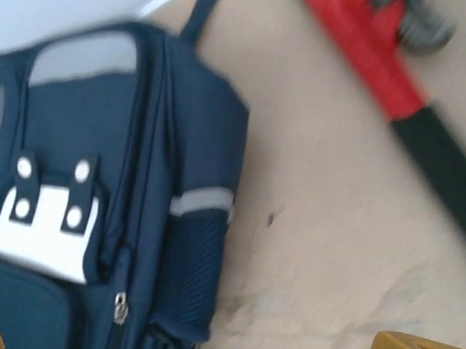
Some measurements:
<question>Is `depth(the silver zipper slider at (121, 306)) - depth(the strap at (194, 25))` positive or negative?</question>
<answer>negative</answer>
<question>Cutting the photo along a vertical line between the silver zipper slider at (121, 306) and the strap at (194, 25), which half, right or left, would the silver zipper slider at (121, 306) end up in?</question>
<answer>left</answer>
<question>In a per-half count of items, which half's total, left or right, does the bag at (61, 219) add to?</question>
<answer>left</answer>
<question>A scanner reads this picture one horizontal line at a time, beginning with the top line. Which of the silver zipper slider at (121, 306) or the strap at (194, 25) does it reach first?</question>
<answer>the strap</answer>
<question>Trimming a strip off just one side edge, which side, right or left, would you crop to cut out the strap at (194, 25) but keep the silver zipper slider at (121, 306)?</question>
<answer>right</answer>
